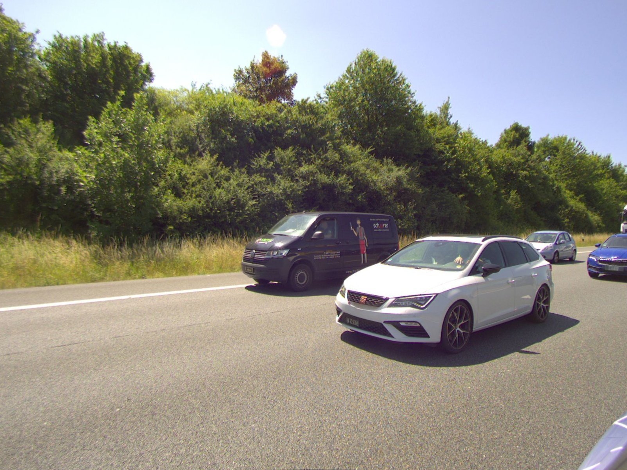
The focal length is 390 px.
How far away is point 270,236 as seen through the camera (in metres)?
9.96

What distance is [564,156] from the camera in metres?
57.5

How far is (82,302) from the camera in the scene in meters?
7.66

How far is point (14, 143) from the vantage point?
1457 centimetres

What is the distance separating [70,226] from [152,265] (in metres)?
5.86

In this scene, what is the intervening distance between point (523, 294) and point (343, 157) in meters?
19.0

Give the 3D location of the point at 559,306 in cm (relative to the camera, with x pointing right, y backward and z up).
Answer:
(490, -775, -137)

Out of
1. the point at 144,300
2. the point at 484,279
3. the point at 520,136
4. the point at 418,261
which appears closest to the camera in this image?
the point at 484,279

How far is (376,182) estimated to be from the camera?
2337cm

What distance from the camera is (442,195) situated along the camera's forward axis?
29.2 meters

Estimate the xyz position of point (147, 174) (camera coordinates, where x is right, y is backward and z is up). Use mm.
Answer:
(-6395, -14995, 2258)

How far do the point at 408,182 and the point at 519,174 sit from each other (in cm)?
2424

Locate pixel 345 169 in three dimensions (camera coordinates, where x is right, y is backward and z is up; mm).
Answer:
(1931, -23108, 3773)

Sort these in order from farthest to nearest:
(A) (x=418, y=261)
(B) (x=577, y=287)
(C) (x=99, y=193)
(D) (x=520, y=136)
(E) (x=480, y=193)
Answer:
(D) (x=520, y=136) → (E) (x=480, y=193) → (C) (x=99, y=193) → (B) (x=577, y=287) → (A) (x=418, y=261)

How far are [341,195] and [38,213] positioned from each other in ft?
46.3

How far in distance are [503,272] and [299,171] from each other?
16.9 metres

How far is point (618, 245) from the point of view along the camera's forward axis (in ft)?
42.1

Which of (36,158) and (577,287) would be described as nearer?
(577,287)

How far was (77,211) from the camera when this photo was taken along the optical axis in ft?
50.8

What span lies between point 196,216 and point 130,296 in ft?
29.6

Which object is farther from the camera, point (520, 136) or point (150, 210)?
point (520, 136)

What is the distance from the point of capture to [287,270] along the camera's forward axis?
9.08 meters

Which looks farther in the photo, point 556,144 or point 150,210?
point 556,144
